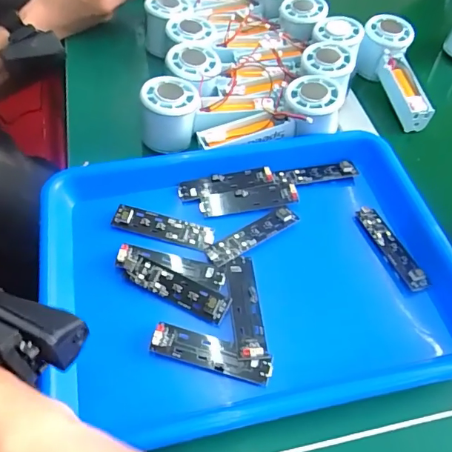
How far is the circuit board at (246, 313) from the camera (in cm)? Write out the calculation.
Edges: (236, 258), (254, 358)
Real size ≈ 8.2 cm
Size in pixels = √((254 - 236)² + (358 - 258)²) = 102 px
Focal length ≈ 450 px
Depth = focal length · real size / size in pixels = 450 · 8.2 / 102 = 36.2 cm
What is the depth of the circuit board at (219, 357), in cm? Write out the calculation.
Edges: (151, 336), (272, 371)
Real size ≈ 9.5 cm
Size in pixels = √((272 - 151)² + (371 - 336)²) = 126 px
Depth = focal length · real size / size in pixels = 450 · 9.5 / 126 = 33.9 cm
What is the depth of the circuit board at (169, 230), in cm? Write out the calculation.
Edges: (114, 215), (213, 242)
Real size ≈ 9.3 cm
Size in pixels = √((213 - 114)² + (242 - 215)²) = 103 px
Depth = focal length · real size / size in pixels = 450 · 9.3 / 103 = 40.6 cm
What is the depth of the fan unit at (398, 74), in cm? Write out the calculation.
Edges: (376, 14), (406, 133)
Real size ≈ 14.7 cm
Size in pixels = √((406 - 376)² + (133 - 14)²) = 123 px
Depth = focal length · real size / size in pixels = 450 · 14.7 / 123 = 53.8 cm
